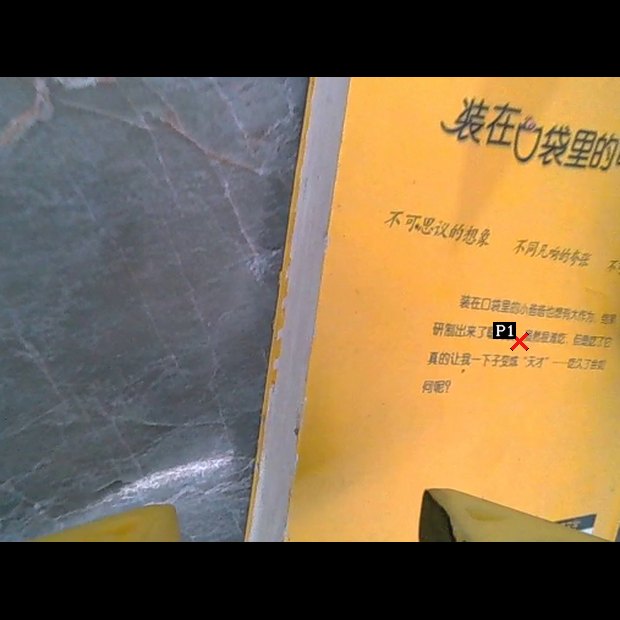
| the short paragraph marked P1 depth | 12.9 cm |
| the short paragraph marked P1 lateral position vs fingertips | right: 5.9 cm |
